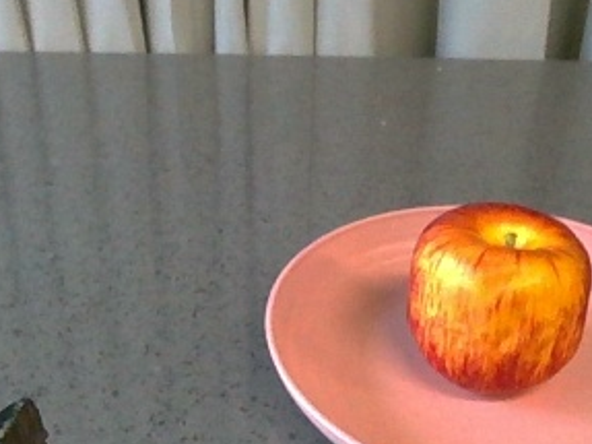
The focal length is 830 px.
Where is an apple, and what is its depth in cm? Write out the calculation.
Position in the image: (502, 271)
Edge pixels: (488, 394), (508, 205)
Apparent span = sqrt((508 - 488)^2 + (394 - 205)^2) = 190 px
Physical span: about 7.4 cm
Distance = focal length * physical span / apparent span = 830 * 7.4 / 190 = 32.3 cm
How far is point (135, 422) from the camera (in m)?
0.320
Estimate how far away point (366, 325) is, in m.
0.364
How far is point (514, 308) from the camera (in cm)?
29.3
